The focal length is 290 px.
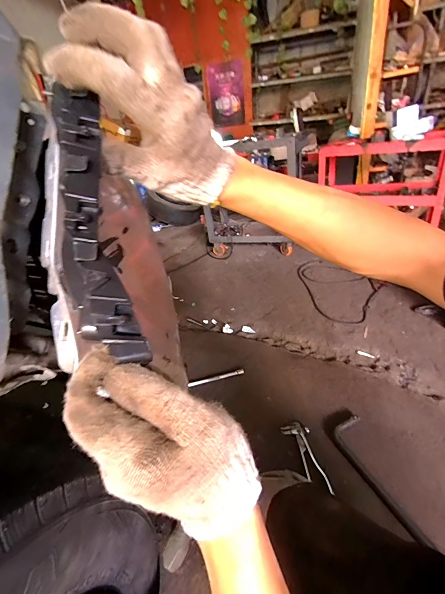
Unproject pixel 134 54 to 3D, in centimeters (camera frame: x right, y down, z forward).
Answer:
(-6.4, -17.6, 21.2)

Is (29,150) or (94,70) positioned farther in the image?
(29,150)

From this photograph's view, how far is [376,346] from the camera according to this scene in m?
1.431

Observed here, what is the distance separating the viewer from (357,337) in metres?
1.491

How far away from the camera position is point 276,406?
107.8 centimetres

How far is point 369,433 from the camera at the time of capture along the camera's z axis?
934mm

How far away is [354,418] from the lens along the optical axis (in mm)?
993

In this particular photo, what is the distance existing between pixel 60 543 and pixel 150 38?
43.4cm

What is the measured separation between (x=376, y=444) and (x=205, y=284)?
1.575 meters

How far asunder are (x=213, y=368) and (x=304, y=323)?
63.6cm

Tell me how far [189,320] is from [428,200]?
171.4 cm

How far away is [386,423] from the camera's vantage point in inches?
37.70

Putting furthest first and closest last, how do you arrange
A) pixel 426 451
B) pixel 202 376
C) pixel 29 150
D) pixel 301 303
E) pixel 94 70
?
pixel 301 303 > pixel 202 376 > pixel 426 451 > pixel 29 150 > pixel 94 70

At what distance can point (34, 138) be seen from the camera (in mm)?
303

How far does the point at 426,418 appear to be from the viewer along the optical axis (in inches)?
38.37

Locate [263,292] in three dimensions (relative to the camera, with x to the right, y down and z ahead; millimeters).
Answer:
(286, -33, 2057)

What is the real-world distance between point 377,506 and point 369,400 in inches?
14.37

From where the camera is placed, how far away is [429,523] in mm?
717

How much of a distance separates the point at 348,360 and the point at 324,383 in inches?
11.95

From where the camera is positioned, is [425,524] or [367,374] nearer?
[425,524]

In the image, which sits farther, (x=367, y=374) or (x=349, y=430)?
(x=367, y=374)

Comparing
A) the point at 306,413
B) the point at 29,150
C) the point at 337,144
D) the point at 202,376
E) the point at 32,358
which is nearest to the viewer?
the point at 32,358

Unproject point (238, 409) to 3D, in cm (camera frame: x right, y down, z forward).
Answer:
(5.7, 40.6, 105.7)
